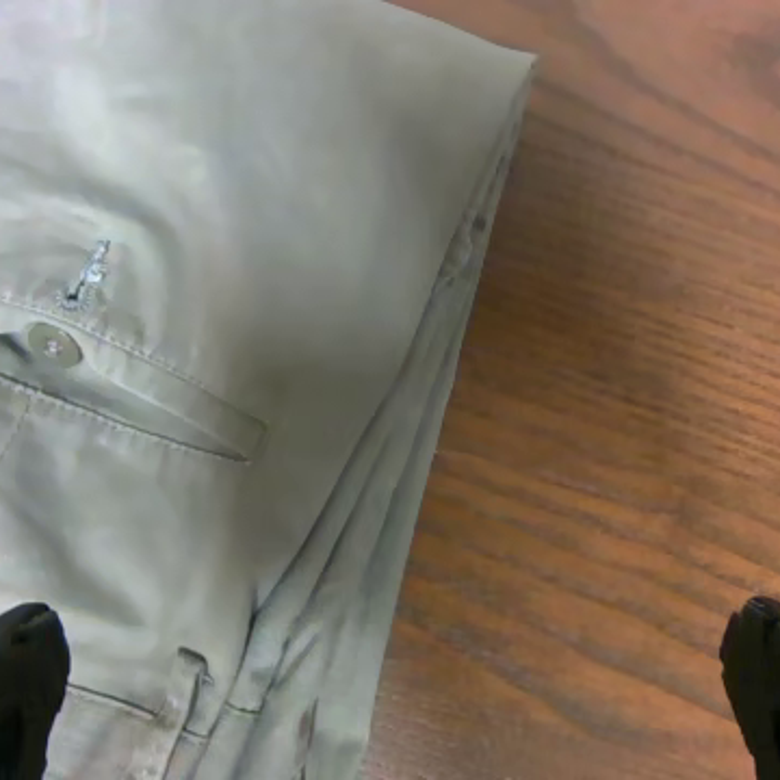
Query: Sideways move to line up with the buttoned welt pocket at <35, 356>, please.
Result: From here, 9.9 cm to the left.
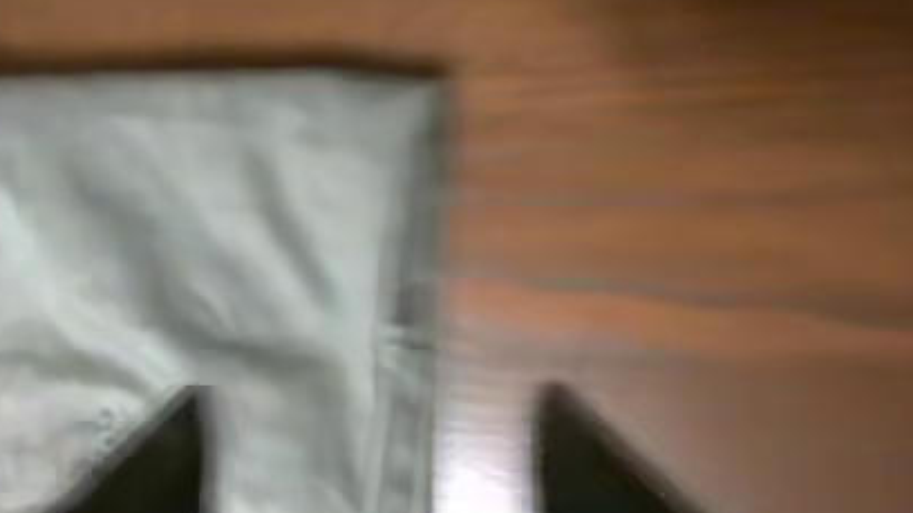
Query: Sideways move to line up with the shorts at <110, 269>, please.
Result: From here, 9.2 cm to the left.
